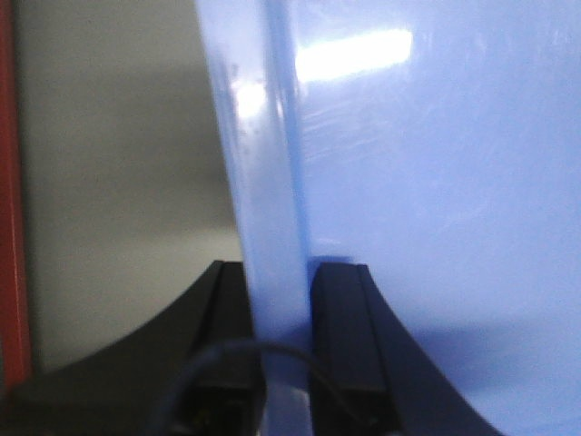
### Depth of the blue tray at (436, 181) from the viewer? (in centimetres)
13.2

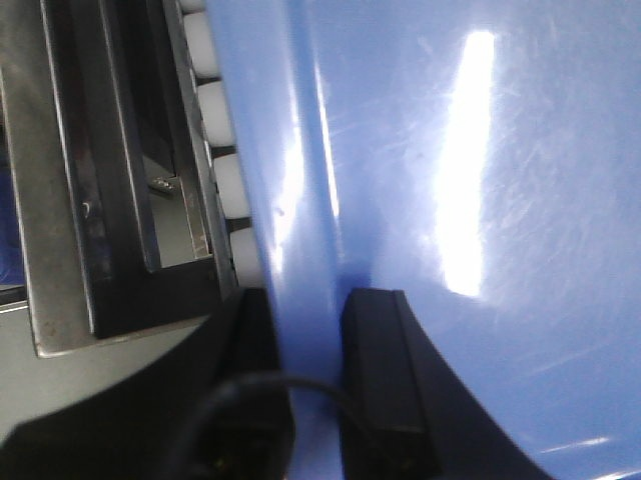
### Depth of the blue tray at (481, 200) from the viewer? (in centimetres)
12.4

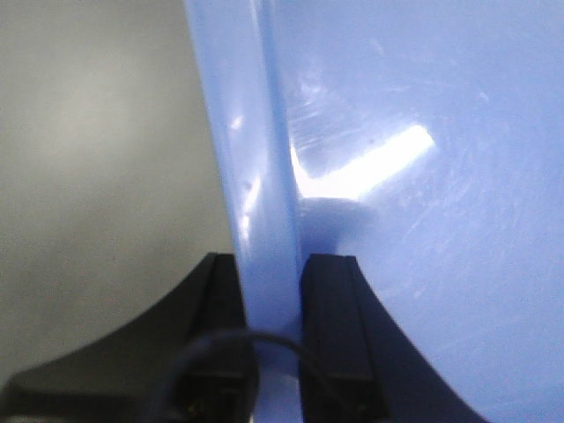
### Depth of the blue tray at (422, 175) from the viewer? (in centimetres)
13.7

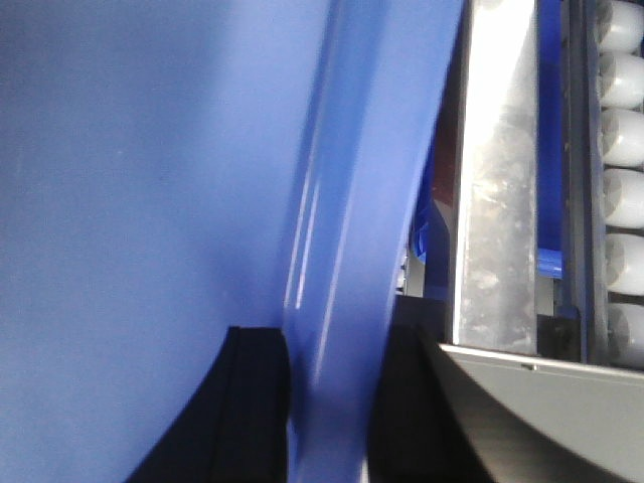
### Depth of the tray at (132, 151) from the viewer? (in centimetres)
15.8

